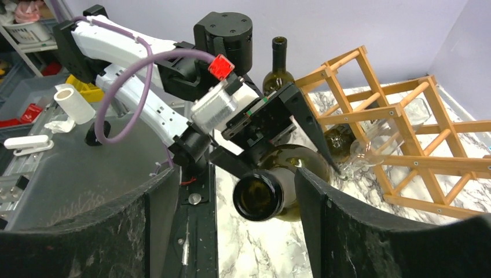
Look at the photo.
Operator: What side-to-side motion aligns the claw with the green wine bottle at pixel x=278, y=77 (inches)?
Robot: right by 2.9 inches
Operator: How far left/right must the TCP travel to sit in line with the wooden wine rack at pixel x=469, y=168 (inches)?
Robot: right by 13.4 inches
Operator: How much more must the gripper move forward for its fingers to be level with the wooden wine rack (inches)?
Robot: roughly 5.0 inches
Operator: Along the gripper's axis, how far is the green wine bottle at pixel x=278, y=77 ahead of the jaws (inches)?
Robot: roughly 14.5 inches
